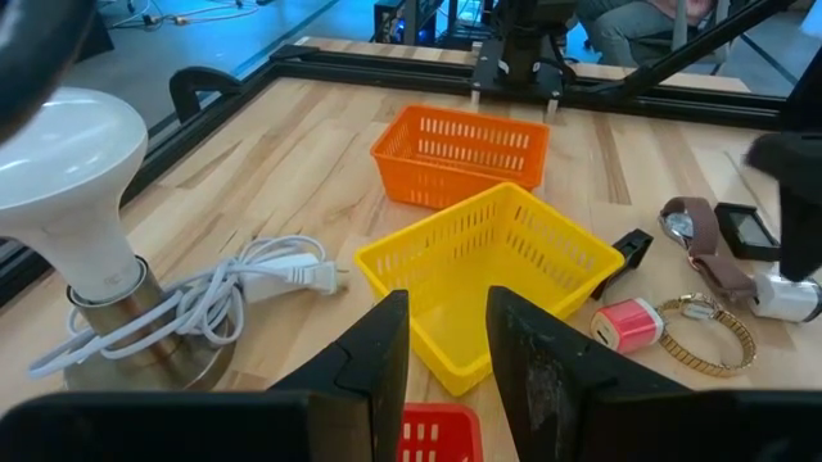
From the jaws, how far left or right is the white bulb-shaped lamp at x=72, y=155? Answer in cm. left 14.8
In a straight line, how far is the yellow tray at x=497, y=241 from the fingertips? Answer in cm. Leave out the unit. 26.2
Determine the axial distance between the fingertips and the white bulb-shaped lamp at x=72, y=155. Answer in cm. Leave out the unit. 7.0
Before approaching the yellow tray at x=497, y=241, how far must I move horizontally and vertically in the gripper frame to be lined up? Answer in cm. right 6.2 and down 7.4
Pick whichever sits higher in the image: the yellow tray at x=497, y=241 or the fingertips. the yellow tray at x=497, y=241
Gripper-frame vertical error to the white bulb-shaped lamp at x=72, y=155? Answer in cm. up 2.9
